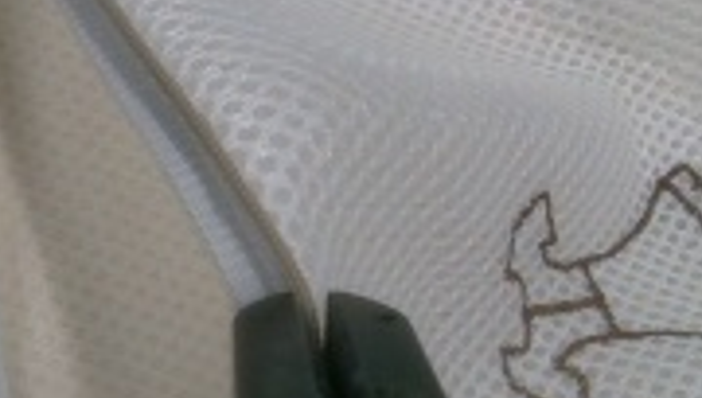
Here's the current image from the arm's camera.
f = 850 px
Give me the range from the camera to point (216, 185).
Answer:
13.9 cm
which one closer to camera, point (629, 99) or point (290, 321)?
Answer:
point (290, 321)
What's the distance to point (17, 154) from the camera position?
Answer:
16.5 cm
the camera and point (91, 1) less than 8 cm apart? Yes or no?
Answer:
no
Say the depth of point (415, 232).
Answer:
17.6 cm
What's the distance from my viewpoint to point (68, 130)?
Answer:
16.4 cm
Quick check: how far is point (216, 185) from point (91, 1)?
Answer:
4.5 cm
